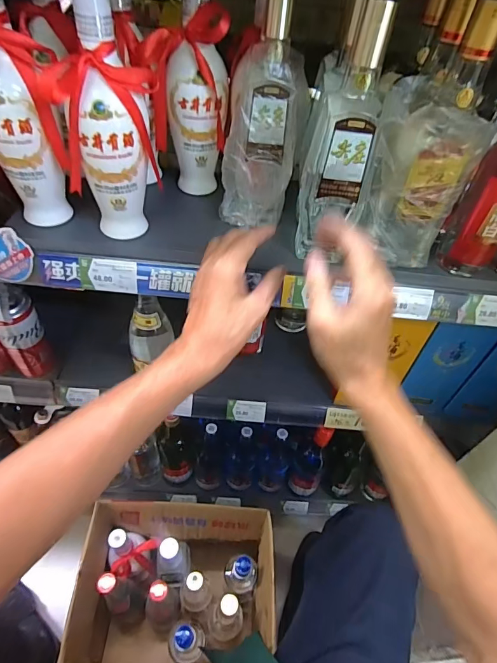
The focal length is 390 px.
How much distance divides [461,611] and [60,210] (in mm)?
606

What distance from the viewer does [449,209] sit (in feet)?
1.502

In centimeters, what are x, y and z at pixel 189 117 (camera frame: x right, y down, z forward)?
(-7.5, -27.3, 50.9)

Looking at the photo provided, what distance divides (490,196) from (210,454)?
0.672 meters

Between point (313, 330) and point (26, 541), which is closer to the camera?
point (26, 541)

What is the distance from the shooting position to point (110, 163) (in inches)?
16.81

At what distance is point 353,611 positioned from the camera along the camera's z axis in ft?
1.581

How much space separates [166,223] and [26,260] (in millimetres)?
232

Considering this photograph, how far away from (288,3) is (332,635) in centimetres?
71.0

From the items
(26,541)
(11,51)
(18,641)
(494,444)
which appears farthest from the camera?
(18,641)

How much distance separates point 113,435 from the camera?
1.045 ft

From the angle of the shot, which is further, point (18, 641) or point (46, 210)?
point (18, 641)

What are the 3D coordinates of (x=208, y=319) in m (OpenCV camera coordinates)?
(-0.038, -0.011, 0.368)

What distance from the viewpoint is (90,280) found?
49.2cm

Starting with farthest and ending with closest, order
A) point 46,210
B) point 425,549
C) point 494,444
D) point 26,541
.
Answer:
point 494,444 → point 46,210 → point 425,549 → point 26,541

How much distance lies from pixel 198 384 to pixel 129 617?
772mm

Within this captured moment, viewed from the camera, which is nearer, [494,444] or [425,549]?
[425,549]

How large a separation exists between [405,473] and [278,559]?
734 mm

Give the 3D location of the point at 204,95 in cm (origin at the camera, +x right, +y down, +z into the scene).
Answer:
(-5.3, -29.0, 49.0)

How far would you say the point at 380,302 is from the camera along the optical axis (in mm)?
330

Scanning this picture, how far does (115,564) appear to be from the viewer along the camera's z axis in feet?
2.537

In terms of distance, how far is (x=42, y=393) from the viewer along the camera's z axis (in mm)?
721

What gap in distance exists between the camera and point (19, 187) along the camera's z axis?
470 mm
